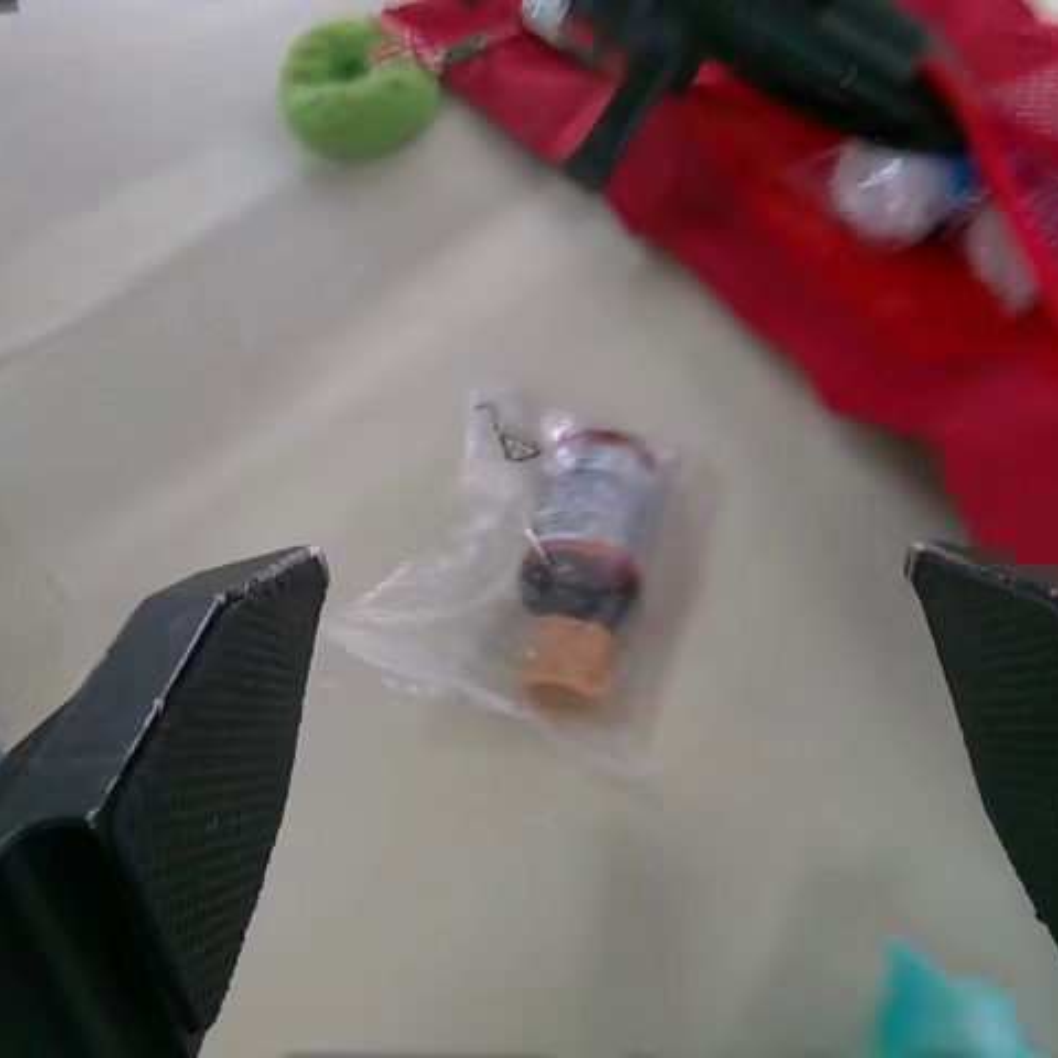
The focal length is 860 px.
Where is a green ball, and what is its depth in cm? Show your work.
Location: (353, 111)
Endpoints: (302, 141), (382, 62)
Apparent size = √((382 - 302)² + (141 - 62)²) = 112 px
Actual size ≈ 4.1 cm
Distance from the camera = focal length × actual size / apparent size = 860 × 4.1 / 112 = 31.5 cm
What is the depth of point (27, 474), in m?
0.260
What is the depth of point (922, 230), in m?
0.233
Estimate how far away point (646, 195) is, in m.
0.273
